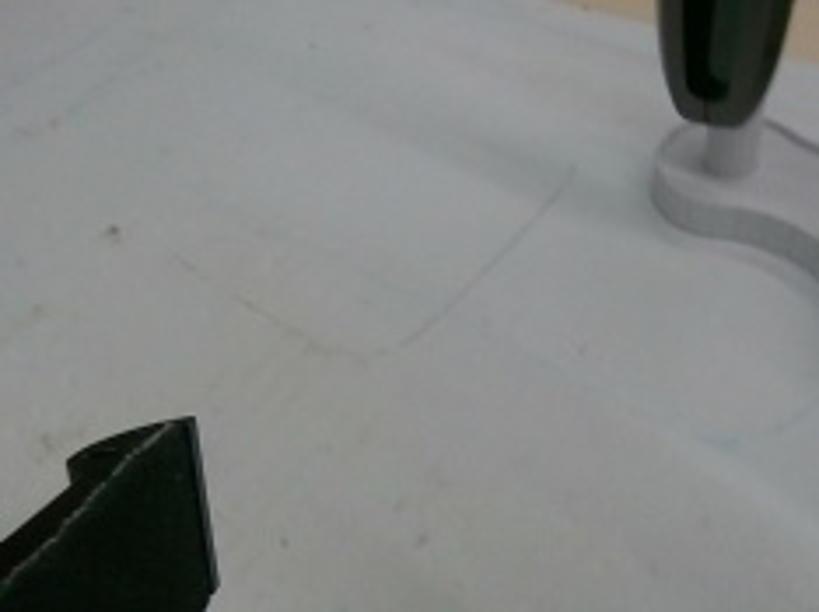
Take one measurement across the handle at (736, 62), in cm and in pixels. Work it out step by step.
True size: about 3.5 cm
Opposite edges: (663, 62), (778, 62)
Size in pixels = 778 - 663 = 115 px
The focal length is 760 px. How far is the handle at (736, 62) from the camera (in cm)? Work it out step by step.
Depth = focal length * true size / size in pixels = 760 * 3.5 / 115 = 23.1 cm
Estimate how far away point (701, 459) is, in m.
0.24
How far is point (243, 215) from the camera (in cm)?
33.7
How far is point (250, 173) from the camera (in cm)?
35.4
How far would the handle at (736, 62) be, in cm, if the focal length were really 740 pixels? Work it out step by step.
Depth = focal length * true size / size in pixels = 740 * 3.5 / 115 = 22.5 cm
